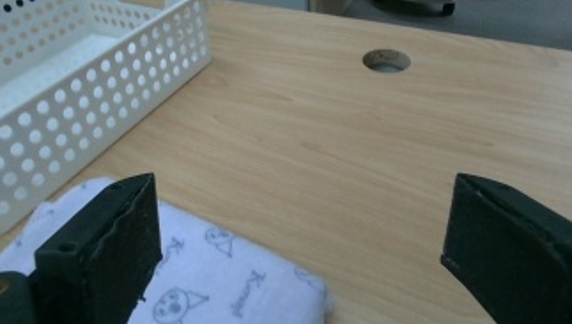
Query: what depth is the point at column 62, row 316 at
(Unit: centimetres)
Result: 6.4 centimetres, roughly.
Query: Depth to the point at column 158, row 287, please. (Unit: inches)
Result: The point at column 158, row 287 sits about 8.2 inches away.
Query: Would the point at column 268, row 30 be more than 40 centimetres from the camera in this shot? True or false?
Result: True.
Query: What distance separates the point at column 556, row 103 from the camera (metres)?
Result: The camera is 0.348 metres from the point at column 556, row 103.
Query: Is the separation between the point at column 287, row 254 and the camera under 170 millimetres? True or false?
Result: False.
